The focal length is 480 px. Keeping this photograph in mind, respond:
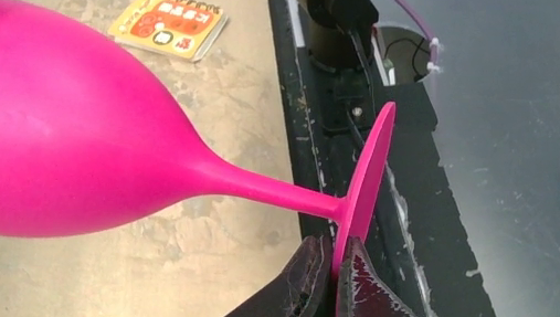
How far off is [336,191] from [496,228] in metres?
0.141

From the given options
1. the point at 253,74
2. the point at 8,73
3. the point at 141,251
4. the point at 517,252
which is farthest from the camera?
the point at 253,74

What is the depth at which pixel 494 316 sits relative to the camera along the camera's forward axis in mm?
332

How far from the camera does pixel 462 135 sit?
43.4cm

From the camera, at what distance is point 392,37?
1.704 feet

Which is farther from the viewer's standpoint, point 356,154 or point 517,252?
point 356,154

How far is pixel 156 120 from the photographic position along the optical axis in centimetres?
15.7

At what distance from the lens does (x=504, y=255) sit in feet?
1.178

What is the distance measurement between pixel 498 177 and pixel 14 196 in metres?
0.371

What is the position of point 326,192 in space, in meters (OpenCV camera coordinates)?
(0.042, 0.030, 0.418)

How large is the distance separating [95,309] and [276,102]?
24.4 centimetres

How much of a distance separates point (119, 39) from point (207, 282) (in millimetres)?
308

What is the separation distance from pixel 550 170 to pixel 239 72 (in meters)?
0.328

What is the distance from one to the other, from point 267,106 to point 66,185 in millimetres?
347

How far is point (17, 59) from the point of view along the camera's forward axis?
14.9 centimetres

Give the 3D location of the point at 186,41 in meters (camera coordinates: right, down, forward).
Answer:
(-0.099, -0.127, 0.542)

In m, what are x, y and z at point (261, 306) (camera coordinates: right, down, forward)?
(-0.003, 0.028, 0.091)

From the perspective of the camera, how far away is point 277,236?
0.401 m

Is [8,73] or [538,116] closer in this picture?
[8,73]

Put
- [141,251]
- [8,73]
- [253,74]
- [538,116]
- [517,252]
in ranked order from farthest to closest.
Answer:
[253,74] → [538,116] → [141,251] → [517,252] → [8,73]

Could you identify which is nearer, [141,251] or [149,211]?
[149,211]

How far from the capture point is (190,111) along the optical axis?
494 mm

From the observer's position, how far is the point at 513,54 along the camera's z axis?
49.2 centimetres
